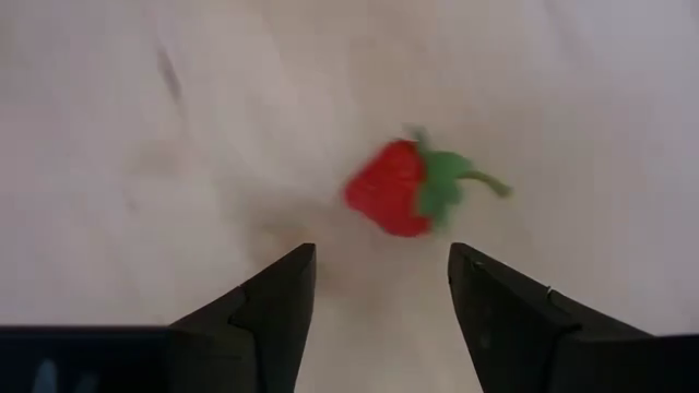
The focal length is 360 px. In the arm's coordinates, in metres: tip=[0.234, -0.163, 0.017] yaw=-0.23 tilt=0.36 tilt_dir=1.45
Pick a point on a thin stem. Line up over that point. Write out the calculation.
Thin stem: pixel (500, 189)
Spot straight below the gripper: (382, 251)
Error right in the picture ~ 0.045 m
Error up in the picture ~ 0.023 m
Picture right, in the arm's axes = (cos(yaw), sin(yaw)) = (cos(-0.23), sin(-0.23)) = (0.974, -0.228)
Picture up, in the arm's axes = (-sin(yaw), cos(yaw)) = (0.228, 0.974)
Move = error right * picture right + error up * picture up = 0.045 * (0.974, -0.228) + 0.023 * (0.228, 0.974) = (0.049, 0.012) m
Goal = tip + move = (0.234, -0.163) + (0.049, 0.012) = (0.283, -0.151) m
Distance to move = sqrt(0.049**2 + 0.012**2) = 0.050 m
Lined up already (within 0.02 m)? 0.050 >= 0.02, so no
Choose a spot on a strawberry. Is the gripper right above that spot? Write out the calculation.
Strawberry: pixel (404, 189)
Spot straight below the gripper: (382, 251)
Error right in the picture ~ 0.007 m
Error up in the picture ~ 0.022 m
Picture right, in the arm's axes = (cos(yaw), sin(yaw)) = (cos(-0.23), sin(-0.23)) = (0.974, -0.228)
Picture up, in the arm's axes = (-sin(yaw), cos(yaw)) = (0.228, 0.974)
Move = error right * picture right + error up * picture up = 0.007 * (0.974, -0.228) + 0.022 * (0.228, 0.974) = (0.012, 0.020) m
Goal = tip + move = (0.234, -0.163) + (0.012, 0.020) = (0.246, -0.143) m
Distance to move = sqrt(0.012**2 + 0.020**2) = 0.023 m
Lined up (within 0.02 m)? 0.023 >= 0.02, so no
